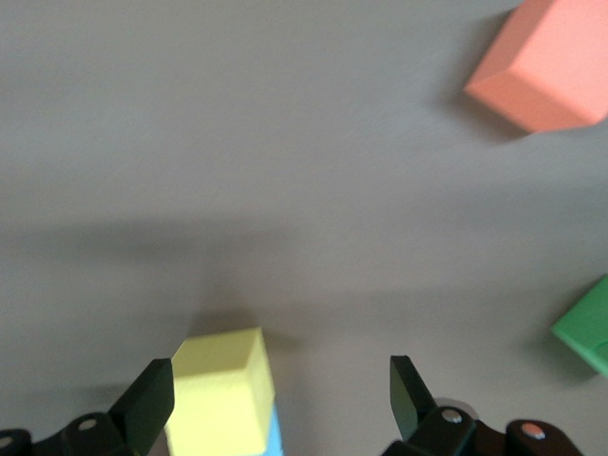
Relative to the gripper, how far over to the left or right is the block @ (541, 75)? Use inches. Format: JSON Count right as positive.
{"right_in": 5.5}
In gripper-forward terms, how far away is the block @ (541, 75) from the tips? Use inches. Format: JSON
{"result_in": 2.0}
